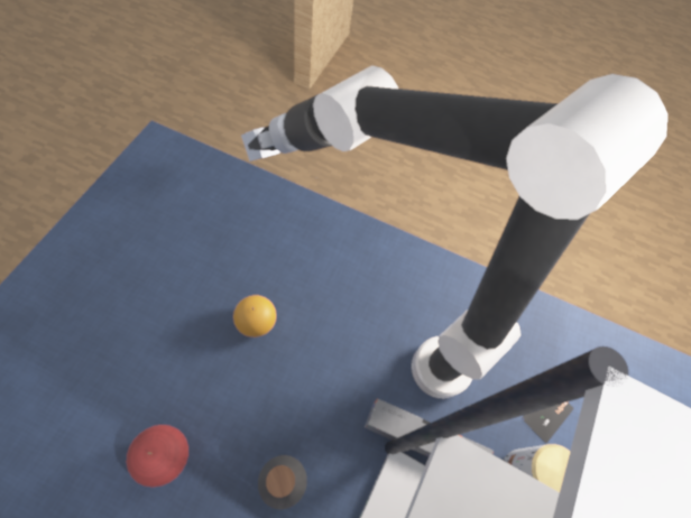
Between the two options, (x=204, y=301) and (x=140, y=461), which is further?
(x=204, y=301)

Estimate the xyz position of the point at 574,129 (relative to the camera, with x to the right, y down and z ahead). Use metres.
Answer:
(0.147, -0.083, 0.285)

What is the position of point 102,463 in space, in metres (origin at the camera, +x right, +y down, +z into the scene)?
(-0.356, 0.301, 0.656)

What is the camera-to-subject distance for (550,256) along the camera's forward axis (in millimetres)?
398

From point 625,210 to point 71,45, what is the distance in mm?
2418

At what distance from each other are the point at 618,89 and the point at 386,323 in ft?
1.83

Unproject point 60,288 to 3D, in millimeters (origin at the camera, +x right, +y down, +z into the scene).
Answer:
(-488, 51, 768)

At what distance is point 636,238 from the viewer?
1763mm

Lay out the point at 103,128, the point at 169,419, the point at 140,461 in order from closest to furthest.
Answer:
the point at 140,461
the point at 169,419
the point at 103,128

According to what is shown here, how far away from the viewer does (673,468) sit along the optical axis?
0.20 meters

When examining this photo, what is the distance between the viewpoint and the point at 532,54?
2.21 meters

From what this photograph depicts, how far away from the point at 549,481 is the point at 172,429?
530 mm

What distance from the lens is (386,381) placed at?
75.3cm

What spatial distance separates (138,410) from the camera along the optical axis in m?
0.69

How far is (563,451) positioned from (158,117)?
1772 mm

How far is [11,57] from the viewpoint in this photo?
6.043 feet

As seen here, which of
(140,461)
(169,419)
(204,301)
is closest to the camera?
(140,461)

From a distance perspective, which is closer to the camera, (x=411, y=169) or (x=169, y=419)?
(x=169, y=419)

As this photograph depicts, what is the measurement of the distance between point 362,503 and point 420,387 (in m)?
0.20

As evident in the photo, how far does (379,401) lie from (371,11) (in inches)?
83.09

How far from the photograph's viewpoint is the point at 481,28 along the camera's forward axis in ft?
7.41

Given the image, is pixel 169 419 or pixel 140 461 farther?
pixel 169 419

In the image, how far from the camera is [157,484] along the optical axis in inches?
23.99
